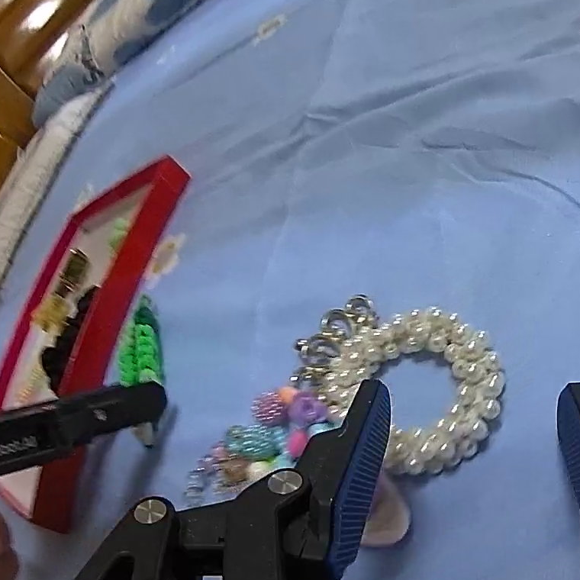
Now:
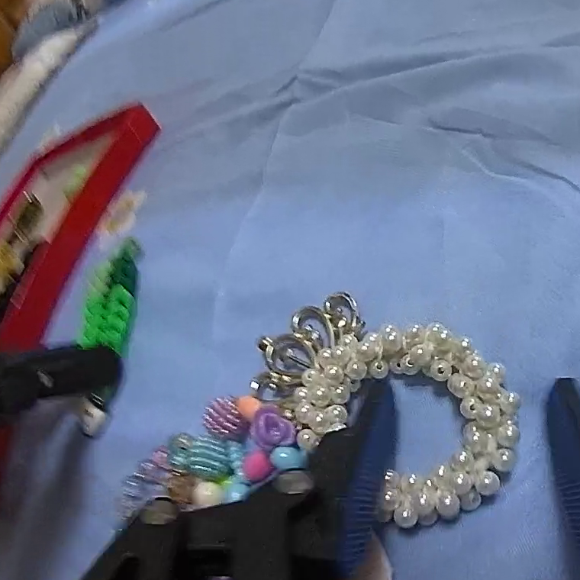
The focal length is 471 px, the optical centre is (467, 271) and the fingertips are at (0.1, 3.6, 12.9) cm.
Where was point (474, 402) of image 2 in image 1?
[462, 364]
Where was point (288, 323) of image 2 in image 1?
[318, 326]
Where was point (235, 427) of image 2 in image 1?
[278, 413]
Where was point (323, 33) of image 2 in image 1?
[326, 72]
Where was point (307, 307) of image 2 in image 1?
[333, 310]
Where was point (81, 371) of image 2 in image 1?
[128, 405]
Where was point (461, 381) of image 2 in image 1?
[451, 348]
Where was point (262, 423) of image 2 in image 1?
[300, 406]
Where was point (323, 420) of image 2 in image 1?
[347, 395]
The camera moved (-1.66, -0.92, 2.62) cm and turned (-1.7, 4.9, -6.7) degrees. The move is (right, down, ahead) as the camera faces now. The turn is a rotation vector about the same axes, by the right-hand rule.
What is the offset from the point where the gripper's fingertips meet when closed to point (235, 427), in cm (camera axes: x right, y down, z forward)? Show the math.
Match in image 1: (278, 413)
Lens distortion: too large to triangulate
Depth by eye ~ 12.5 cm
Right of the camera ~ -7.1 cm
Down from the camera ~ 4.8 cm
Offset = (right, down, depth) - fingertips = (-7.1, 4.8, 12.5) - (0.1, 3.6, 12.9) = (-7.2, 1.2, -0.4) cm
Would closing now pinch that exact spot? no
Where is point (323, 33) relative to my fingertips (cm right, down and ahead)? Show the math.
Match in image 1: (326, 72)
Lens distortion: too large to triangulate
Depth by eye ~ 26.6 cm
Right of the camera ~ -9.3 cm
Down from the camera ~ -15.4 cm
Offset = (right, down, depth) - fingertips = (-9.3, -15.4, 26.6) - (0.1, 3.6, 12.9) = (-9.4, -19.0, 13.7) cm
Would closing now pinch that exact spot? no
